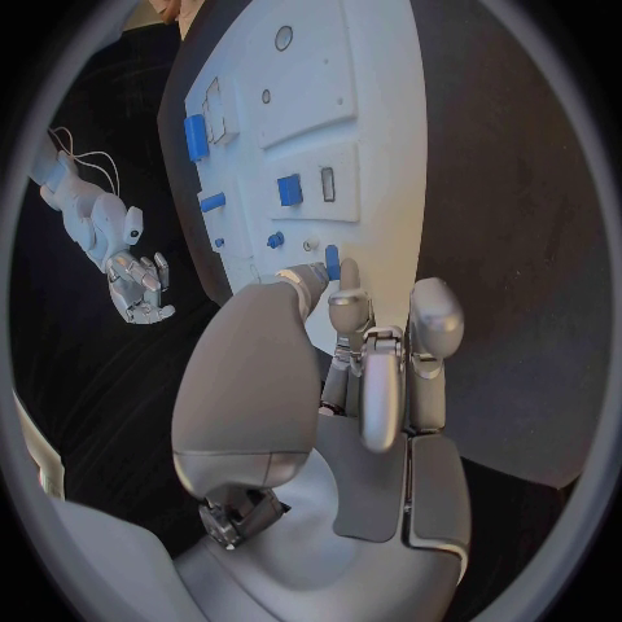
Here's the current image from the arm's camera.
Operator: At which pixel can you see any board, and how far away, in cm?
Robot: 377,157, 10.9 centimetres
